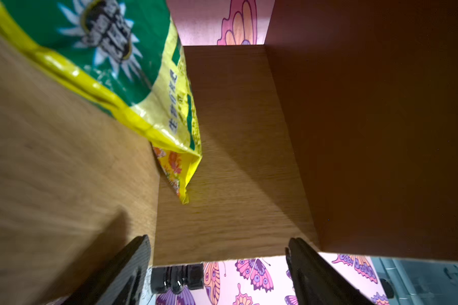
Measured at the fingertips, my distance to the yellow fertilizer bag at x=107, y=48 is ten centimetres.
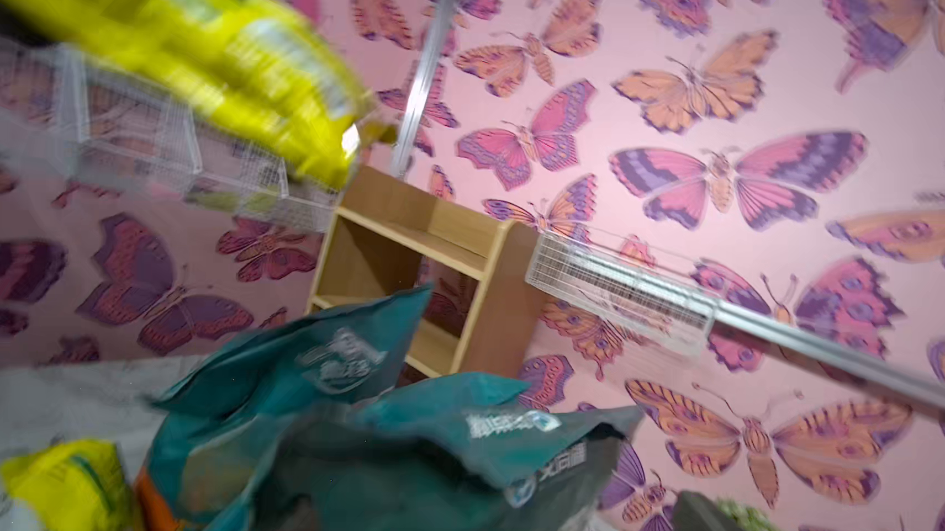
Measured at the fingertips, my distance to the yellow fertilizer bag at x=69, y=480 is twenty-seven centimetres.
